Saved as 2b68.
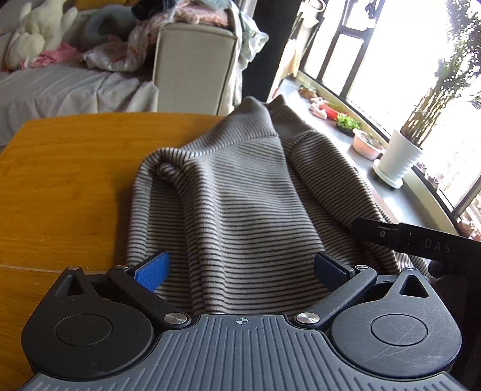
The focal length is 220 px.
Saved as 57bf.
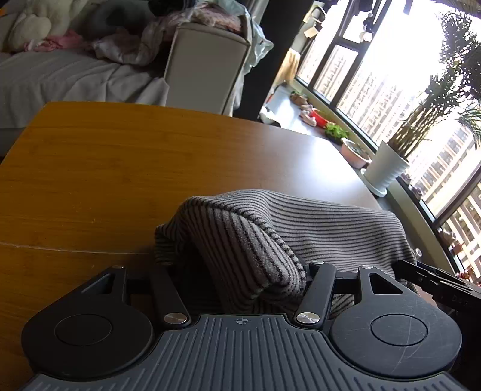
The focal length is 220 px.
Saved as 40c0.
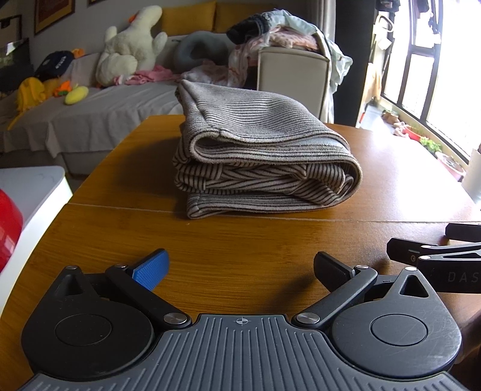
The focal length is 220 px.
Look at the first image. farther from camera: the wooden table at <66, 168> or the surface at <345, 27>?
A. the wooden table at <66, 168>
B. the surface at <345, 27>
B
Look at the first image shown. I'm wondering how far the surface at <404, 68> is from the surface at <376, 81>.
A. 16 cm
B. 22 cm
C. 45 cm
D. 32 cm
C
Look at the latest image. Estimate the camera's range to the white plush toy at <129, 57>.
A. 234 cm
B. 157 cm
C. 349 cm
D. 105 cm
D
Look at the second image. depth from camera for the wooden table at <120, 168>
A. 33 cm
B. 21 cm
B
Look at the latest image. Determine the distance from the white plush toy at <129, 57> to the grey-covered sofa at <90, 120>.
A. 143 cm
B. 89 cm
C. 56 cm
C
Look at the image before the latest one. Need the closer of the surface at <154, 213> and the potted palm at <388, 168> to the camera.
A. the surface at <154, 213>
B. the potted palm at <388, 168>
A
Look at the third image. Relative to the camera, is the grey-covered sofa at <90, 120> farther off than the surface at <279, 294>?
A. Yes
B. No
A
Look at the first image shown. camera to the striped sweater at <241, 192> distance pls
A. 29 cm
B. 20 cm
B
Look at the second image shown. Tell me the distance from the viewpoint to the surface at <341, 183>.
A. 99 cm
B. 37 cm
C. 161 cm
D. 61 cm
B
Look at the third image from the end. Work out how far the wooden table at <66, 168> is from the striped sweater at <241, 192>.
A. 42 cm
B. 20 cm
B
